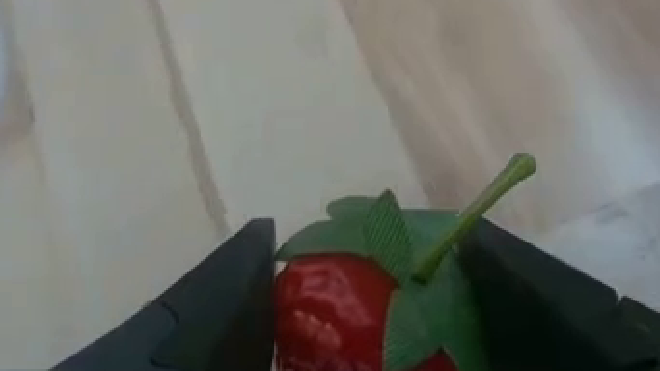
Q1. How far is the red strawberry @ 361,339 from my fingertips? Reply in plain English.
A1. Measured from the fingertips, the red strawberry @ 361,339 is 24 millimetres away.

